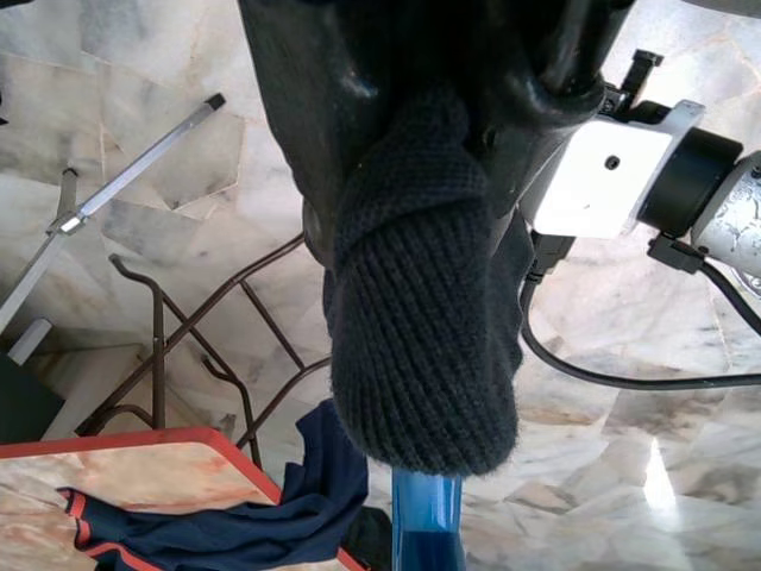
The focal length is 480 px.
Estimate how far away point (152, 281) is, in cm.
107.9
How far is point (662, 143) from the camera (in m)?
0.188
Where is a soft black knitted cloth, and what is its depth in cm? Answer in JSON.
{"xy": [423, 314], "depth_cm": 5.2}
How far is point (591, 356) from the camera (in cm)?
127.3
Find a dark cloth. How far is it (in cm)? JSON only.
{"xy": [246, 535], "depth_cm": 63.8}
